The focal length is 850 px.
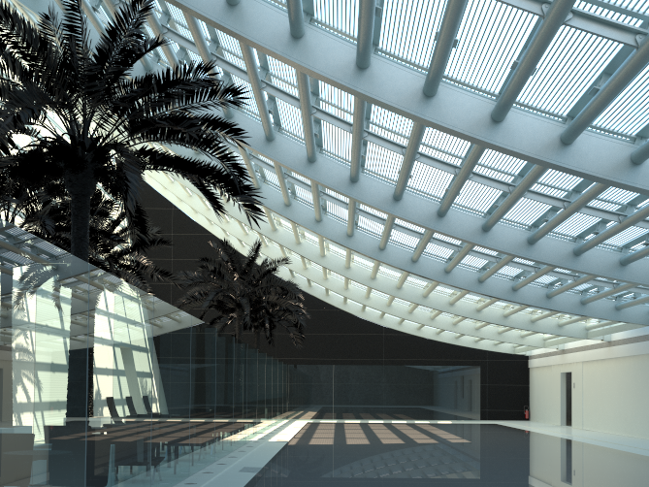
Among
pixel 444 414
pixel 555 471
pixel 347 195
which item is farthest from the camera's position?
pixel 444 414

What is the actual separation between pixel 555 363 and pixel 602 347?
21.7 ft

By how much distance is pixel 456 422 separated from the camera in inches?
1525

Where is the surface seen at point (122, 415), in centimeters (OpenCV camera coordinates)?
(-227, 193, 938)

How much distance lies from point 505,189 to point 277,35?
16.3 feet

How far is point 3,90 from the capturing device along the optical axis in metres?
11.1

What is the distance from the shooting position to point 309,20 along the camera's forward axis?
467 inches

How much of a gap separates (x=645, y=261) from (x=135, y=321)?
11286 millimetres

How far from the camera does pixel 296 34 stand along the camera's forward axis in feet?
37.8

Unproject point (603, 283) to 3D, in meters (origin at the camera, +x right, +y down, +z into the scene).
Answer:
(6.72, 0.97, 20.27)

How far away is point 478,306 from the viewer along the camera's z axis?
94.3 feet

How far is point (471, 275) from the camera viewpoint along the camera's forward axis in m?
23.3

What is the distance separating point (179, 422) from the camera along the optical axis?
12742 mm

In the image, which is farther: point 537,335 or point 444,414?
point 444,414

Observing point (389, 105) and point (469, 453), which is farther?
point (469, 453)

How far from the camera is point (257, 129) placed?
58.3ft

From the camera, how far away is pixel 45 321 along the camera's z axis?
7.00 m

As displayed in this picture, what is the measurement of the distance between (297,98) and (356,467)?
6882mm

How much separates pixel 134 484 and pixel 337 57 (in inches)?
239

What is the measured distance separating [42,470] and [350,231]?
16414 mm

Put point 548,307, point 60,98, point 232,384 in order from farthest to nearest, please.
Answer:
point 548,307 → point 232,384 → point 60,98

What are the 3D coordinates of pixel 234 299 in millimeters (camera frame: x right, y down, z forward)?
(-3261, 2039, 30682)
